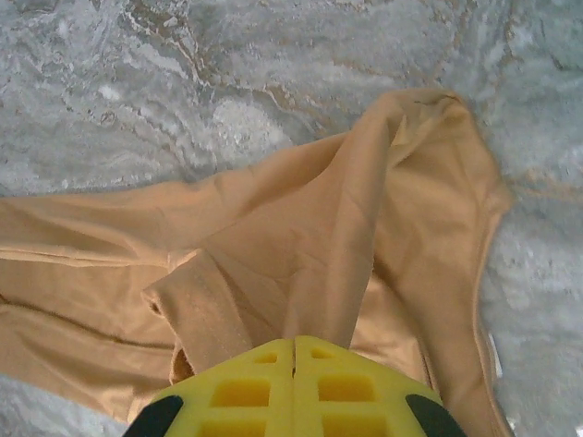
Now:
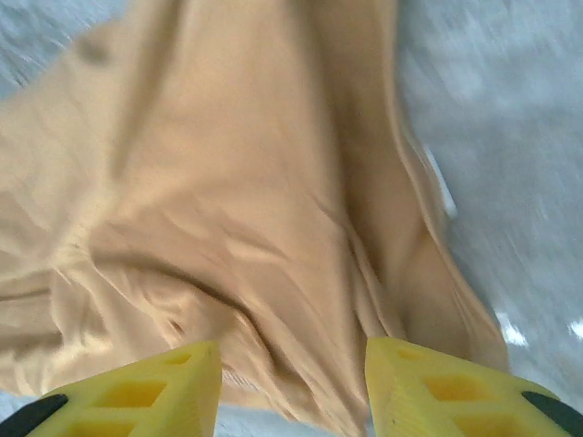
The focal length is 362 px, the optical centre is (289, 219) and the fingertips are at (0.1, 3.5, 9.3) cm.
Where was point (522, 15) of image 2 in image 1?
[558, 270]
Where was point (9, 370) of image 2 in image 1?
[124, 401]
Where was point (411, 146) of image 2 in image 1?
[481, 331]
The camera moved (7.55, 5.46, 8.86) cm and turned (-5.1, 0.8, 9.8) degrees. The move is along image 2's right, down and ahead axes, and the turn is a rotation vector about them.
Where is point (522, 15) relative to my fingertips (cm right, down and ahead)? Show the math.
In image 1: (558, 270)
Lens distortion: small
With the camera's turn undone = (558, 270) rotated by (5.1, -0.8, -9.8) degrees = (551, 192)
Parallax in y = 192 - 15 = 177 px
Pixels from centre = 192 - 219 = -27 px
Depth = (focal length × move down - pixels from centre × move ahead) / parallax = (362 × 5.46 - (-27) × 8.86) / 177 = (1976.52 - (-239.22)) / 177 = 2215.74 / 177 = 12.5 cm
Right of the camera ≈ 8.2 cm
Down from the camera ≈ -7.1 cm
From the fingertips = (right, down, depth) - fingertips = (8.2, -7.1, 12.5) - (0.1, 3.5, 9.3) = (8.1, -10.6, 3.2) cm
Between the fingers? no
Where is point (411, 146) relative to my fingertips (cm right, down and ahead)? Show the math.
In image 1: (481, 331)
Lens distortion: small
With the camera's turn undone = (481, 331) rotated by (5.1, -0.8, -9.8) degrees = (484, 263)
Parallax in y = 263 - 146 = 117 px
Pixels from centre = 263 - 219 = 44 px
Depth = (focal length × move down - pixels from centre × move ahead) / parallax = (362 × 5.46 - 44 × 8.86) / 117 = (1976.52 - 389.84) / 117 = 1586.68 / 117 = 13.6 cm
Right of the camera = (x - centre x) × depth / focal length = (411 - 289) × 13.6 / 362 = 4.6 cm
Down from the camera = (y - centre y) × depth / focal length = (146 - 219) × 13.6 / 362 = -2.7 cm
From the fingertips = (right, down, depth) - fingertips = (4.6, -2.7, 13.6) - (0.1, 3.5, 9.3) = (4.5, -6.2, 4.3) cm
Between the fingers? no
